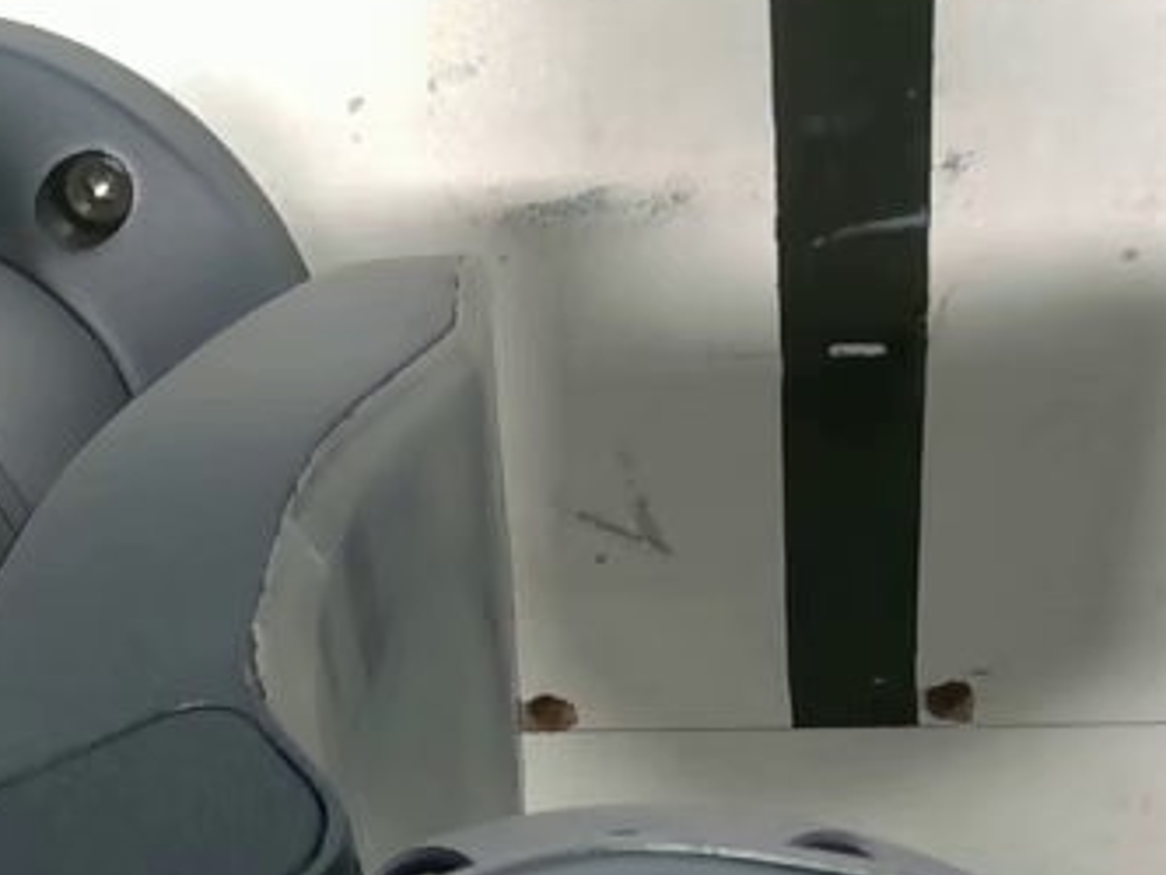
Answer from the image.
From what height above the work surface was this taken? roughly 18 cm
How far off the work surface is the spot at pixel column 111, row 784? roughly 12 cm
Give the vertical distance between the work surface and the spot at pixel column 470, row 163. roughly 0 cm
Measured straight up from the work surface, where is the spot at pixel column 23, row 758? roughly 12 cm
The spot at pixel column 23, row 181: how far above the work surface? roughly 2 cm
